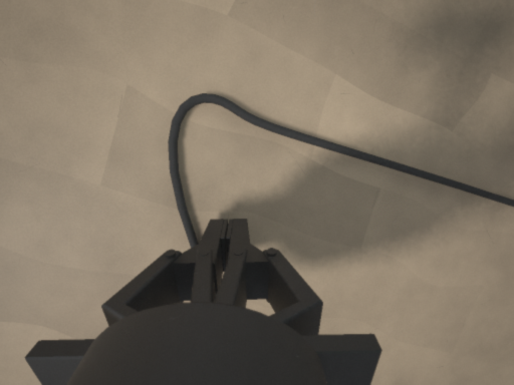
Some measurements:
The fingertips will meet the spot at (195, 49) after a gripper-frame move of 1.6 centimetres to the left, 10.0 centimetres up and 2.9 centimetres forward.
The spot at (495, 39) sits 21.4 centimetres from the gripper's fingertips.
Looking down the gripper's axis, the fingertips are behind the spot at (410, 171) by 2.6 centimetres.
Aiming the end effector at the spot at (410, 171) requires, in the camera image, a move up.
